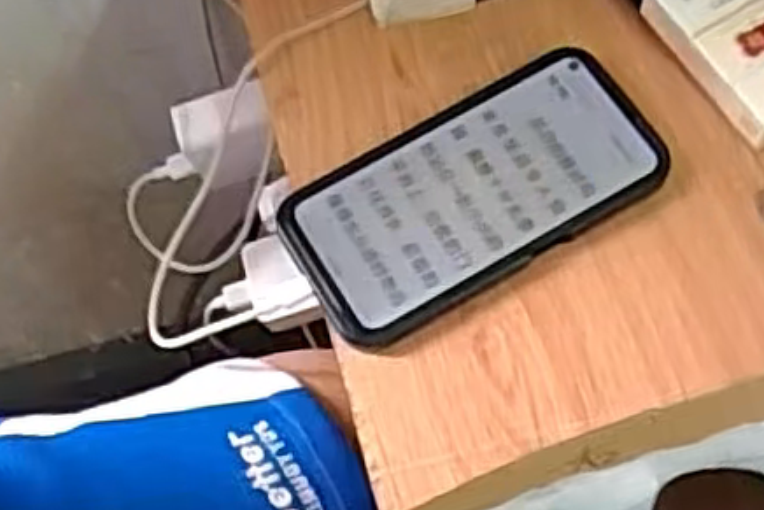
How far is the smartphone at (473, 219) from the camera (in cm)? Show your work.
Edges: (311, 288), (635, 103)
Real size across the view ≈ 16.5 cm
Size in the image = √((635 − 311)² + (288 − 103)²) = 373 px
Focal length ≈ 1150 px
Depth = focal length × real size / size in the image = 1150 × 16.5 / 373 = 50.9 cm
